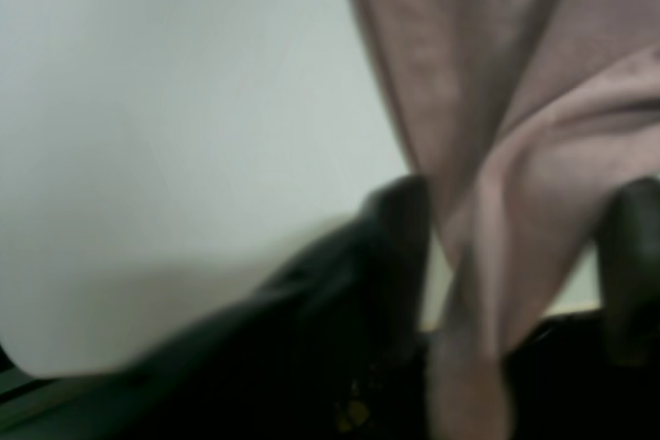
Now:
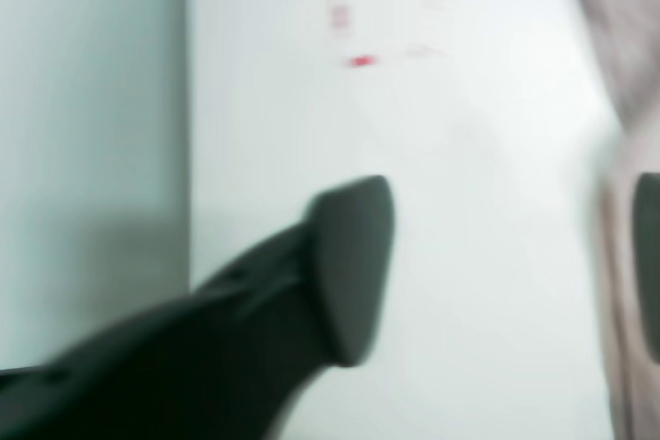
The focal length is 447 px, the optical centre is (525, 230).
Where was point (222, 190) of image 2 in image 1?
out of view
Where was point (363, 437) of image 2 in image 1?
[53, 100]
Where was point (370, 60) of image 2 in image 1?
out of view
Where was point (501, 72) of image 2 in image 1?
out of view
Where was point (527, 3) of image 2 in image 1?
out of view
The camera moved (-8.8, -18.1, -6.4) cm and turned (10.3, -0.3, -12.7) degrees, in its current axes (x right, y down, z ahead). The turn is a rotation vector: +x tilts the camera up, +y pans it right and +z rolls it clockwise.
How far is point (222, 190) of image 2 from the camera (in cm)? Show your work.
Match in image 1: out of view, so can't triangulate
Depth by eye ≈ 32.6 cm
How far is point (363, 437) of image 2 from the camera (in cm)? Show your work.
Match in image 1: (53, 100)
Lens distortion: too large to triangulate
Depth by eye ≈ 25.6 cm
